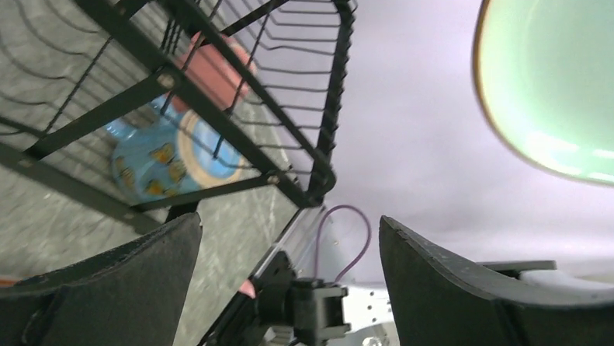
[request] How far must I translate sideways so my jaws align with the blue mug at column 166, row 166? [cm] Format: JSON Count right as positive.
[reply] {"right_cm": -12.1}
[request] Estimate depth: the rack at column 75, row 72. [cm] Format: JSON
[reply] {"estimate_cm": 35.9}
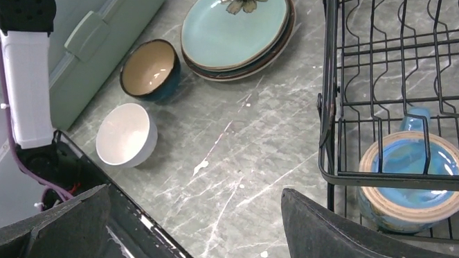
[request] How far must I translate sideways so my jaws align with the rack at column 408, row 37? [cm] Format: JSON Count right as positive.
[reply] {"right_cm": 29.5}
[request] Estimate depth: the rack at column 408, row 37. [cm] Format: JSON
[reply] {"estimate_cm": 42.4}
